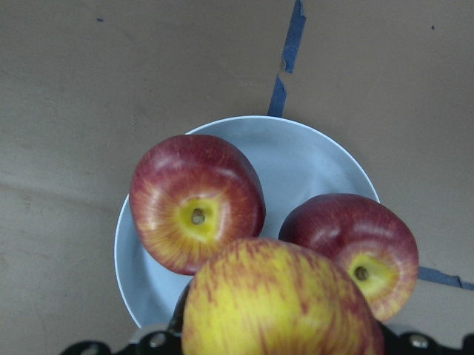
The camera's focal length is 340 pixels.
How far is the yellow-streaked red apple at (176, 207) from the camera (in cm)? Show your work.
Real size ≈ 6.9 cm
Opposite edges: (137, 231), (250, 164)
Size in the image = √((250 − 137)² + (231 − 164)²) = 131 px
Distance from the camera = focal length × real size ÷ size in the image = 340 × 6.9 ÷ 131 = 17.9 cm
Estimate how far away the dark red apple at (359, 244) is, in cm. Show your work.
Real size ≈ 7.6 cm
Opposite edges: (306, 201), (413, 288)
Size in the image = √((413 − 306)² + (288 − 201)²) = 138 px
Distance from the camera = focal length × real size ÷ size in the image = 340 × 7.6 ÷ 138 = 18.7 cm
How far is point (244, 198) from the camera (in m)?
0.175
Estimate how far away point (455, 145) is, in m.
0.253
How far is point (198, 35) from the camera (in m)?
0.230
